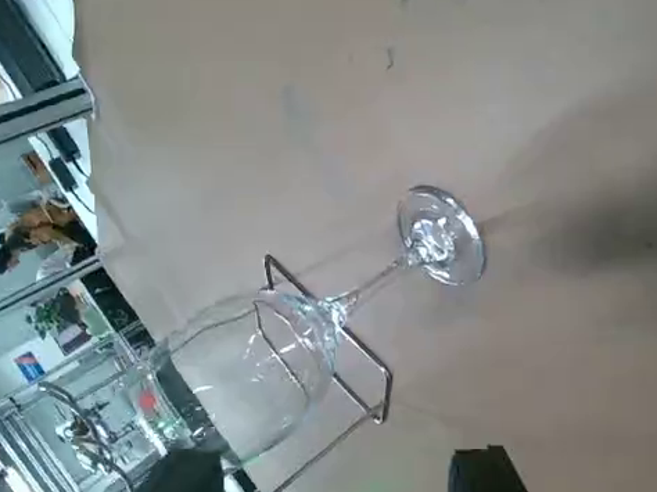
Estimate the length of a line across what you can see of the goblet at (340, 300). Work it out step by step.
Actual size ≈ 19.7 cm
Edges: (159, 438), (463, 208)
Size in the image = √((463 − 159)² + (438 − 208)²) = 381 px
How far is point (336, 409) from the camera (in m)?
0.697
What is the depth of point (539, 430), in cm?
36.7
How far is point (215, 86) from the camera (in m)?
0.467
